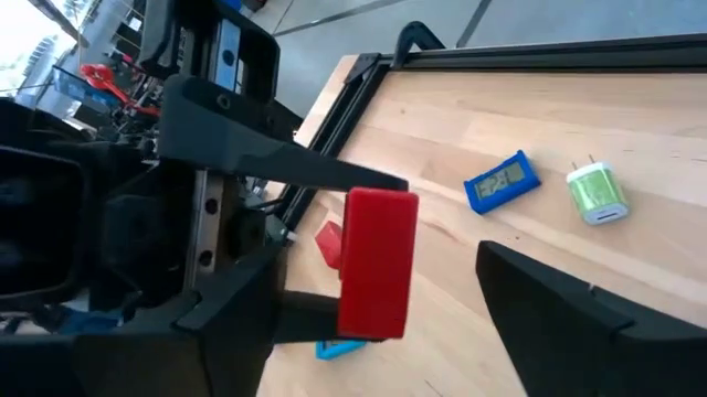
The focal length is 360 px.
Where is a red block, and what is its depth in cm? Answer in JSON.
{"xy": [376, 263], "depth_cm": 8.3}
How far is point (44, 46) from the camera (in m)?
3.923
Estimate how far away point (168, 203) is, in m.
0.132
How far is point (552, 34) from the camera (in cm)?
146.1
